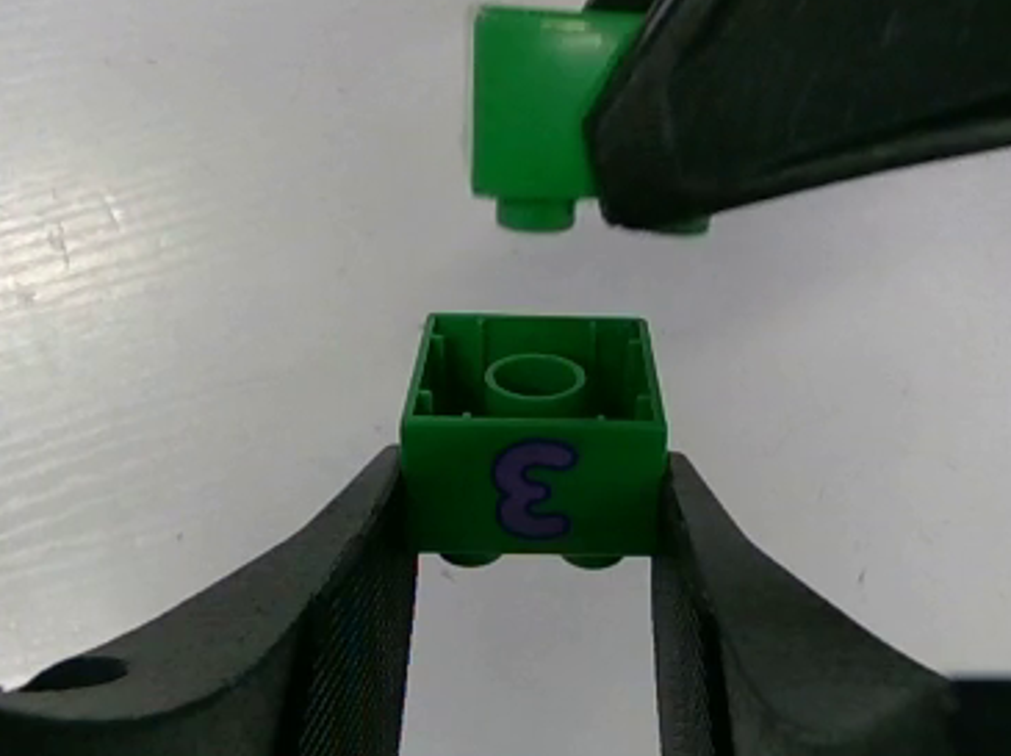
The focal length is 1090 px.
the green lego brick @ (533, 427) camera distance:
128 mm.
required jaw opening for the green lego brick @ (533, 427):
31 mm.
